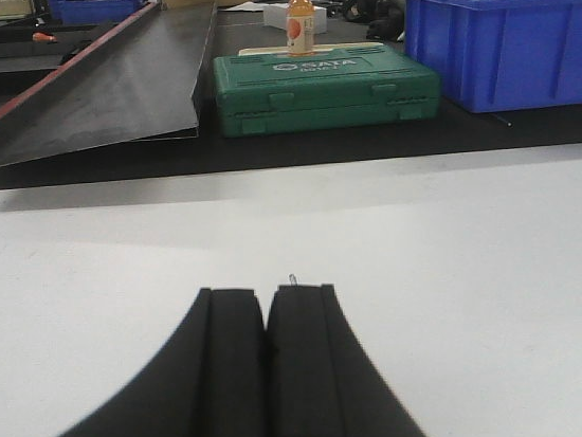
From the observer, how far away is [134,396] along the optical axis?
81mm

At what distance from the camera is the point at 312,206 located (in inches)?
25.88

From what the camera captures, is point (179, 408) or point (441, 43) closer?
point (179, 408)

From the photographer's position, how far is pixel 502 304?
0.475 metres

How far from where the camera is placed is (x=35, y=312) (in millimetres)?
481

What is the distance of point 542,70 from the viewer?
0.811 m

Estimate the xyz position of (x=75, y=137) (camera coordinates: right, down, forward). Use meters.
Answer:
(-0.306, -0.116, 0.727)

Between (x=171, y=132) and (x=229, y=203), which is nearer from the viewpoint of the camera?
(x=229, y=203)

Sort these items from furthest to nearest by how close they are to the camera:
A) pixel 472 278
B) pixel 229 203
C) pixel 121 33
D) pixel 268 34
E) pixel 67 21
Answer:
pixel 67 21, pixel 268 34, pixel 121 33, pixel 229 203, pixel 472 278

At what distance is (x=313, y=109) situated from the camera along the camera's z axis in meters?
0.785

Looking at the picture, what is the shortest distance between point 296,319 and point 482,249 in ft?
1.623

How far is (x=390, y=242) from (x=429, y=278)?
7.4cm

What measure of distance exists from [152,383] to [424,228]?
54.5cm

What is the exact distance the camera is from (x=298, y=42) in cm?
120.4

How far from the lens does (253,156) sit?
77.8 cm

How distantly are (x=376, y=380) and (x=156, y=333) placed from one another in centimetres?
39.0

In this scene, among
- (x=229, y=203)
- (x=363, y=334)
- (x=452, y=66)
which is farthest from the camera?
(x=452, y=66)

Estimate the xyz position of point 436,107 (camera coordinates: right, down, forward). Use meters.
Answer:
(0.225, -0.172, 0.815)

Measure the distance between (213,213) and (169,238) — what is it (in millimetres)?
75

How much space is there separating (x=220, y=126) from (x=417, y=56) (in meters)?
0.452

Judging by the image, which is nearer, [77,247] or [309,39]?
[77,247]

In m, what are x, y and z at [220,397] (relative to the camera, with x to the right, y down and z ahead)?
(-0.011, 0.028, 0.085)

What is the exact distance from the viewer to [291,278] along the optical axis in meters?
0.515
